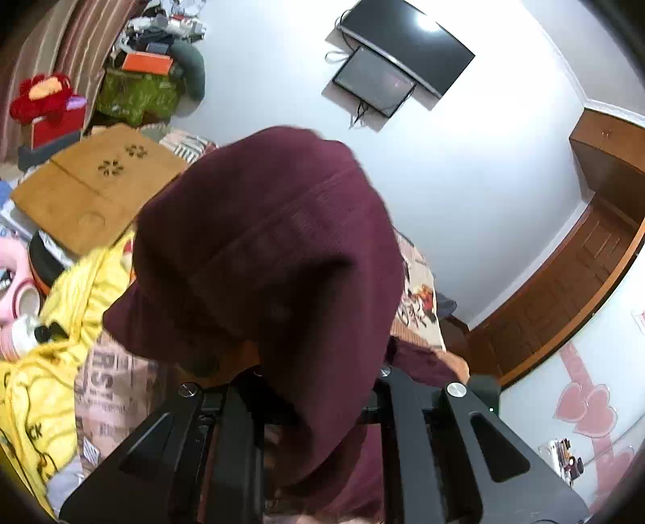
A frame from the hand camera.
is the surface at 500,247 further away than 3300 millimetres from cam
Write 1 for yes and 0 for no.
0

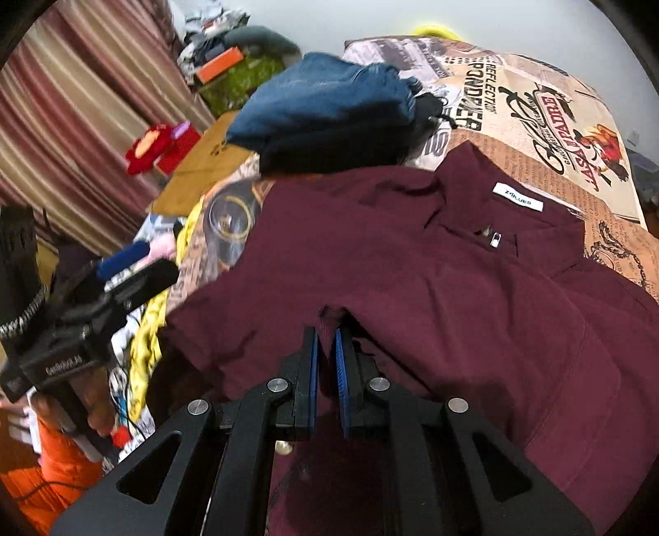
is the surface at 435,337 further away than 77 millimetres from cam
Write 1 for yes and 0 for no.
1

